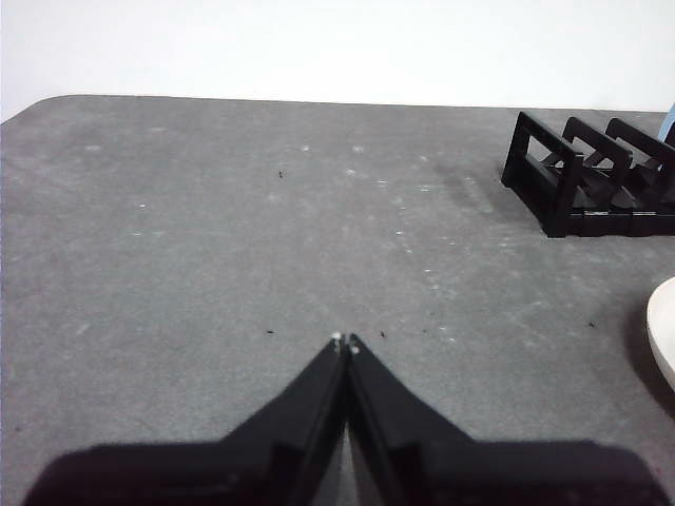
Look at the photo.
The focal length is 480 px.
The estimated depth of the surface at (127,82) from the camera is 70.4 centimeters.
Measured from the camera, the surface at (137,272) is 35.1 centimeters away.
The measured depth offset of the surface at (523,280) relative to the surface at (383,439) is 29.5 centimeters.
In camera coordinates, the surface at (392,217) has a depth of 44.7 centimeters.
